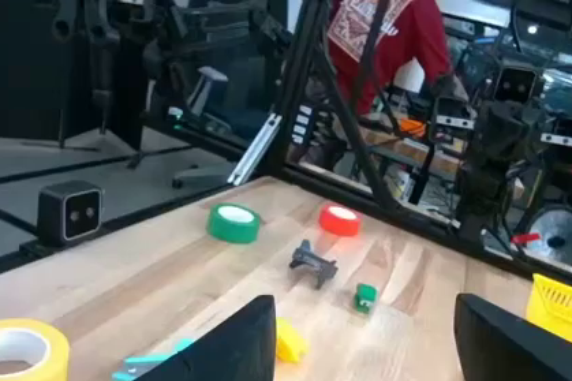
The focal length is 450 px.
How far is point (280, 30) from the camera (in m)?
0.937
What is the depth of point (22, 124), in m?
2.698
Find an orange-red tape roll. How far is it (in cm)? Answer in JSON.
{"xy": [340, 219], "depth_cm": 63.9}
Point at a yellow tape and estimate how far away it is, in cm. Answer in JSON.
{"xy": [3, 340], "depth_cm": 26.2}
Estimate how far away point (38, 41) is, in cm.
254.0
